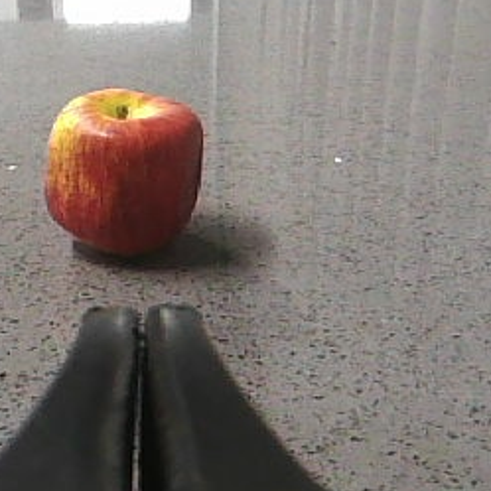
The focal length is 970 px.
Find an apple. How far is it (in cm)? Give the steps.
Pixel: (123, 172)
Edges: (114, 256), (132, 91)
Span in pixels = √((132 − 114)² + (256 − 91)²) = 166 px
True span ≈ 7.5 cm
Depth = focal length × true span / span in pixels = 970 × 7.5 / 166 = 43.8 cm
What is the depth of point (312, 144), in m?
0.571
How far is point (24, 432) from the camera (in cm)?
8.5
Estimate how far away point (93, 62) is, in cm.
75.8
